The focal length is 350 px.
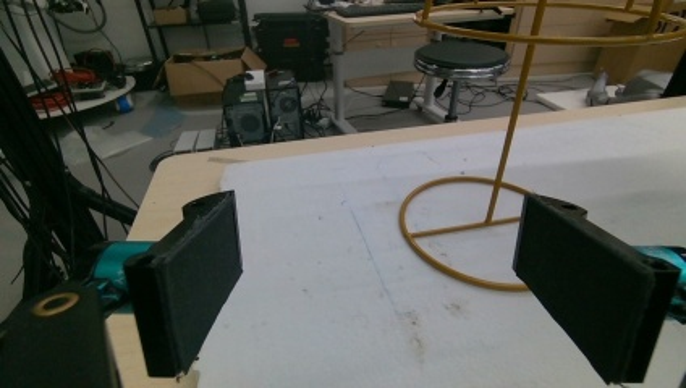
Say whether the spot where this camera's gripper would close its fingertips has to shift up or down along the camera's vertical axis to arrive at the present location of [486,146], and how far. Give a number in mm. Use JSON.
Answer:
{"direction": "up", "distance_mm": 72}

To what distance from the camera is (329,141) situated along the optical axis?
1.692 ft

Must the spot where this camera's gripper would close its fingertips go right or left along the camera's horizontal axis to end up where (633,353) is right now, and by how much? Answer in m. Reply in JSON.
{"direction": "right", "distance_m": 0.045}

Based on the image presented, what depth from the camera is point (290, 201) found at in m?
0.375

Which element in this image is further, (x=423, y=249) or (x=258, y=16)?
(x=258, y=16)

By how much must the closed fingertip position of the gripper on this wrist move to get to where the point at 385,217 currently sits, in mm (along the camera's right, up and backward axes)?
(32, -16, -235)

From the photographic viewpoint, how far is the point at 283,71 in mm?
1899

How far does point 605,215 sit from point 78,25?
3.445 m

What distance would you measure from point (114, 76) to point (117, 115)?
33.6cm

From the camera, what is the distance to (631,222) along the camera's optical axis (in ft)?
1.089

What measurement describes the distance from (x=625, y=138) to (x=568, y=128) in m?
0.069

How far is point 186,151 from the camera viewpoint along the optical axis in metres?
1.568

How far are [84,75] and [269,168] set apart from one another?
248.5 cm

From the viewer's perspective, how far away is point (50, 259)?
0.956 meters

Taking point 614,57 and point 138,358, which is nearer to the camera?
point 138,358

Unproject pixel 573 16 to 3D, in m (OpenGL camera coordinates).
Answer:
(1.701, 1.311, -2.574)

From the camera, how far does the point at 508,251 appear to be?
305mm

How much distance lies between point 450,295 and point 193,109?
99.55 inches

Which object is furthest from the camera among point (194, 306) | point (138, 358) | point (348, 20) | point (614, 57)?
point (614, 57)

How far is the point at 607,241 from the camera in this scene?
0.071 metres

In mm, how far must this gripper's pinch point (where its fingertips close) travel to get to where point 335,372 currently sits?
150

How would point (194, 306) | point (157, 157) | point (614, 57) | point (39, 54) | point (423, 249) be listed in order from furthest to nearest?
1. point (614, 57)
2. point (39, 54)
3. point (157, 157)
4. point (423, 249)
5. point (194, 306)

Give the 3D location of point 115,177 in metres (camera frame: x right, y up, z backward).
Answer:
(-1.114, 0.084, -1.708)

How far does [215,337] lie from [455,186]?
0.921ft

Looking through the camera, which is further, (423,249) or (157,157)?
(157,157)

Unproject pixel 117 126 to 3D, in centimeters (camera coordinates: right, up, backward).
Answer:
(-143.5, 42.7, -221.3)

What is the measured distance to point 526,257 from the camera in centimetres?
9.8
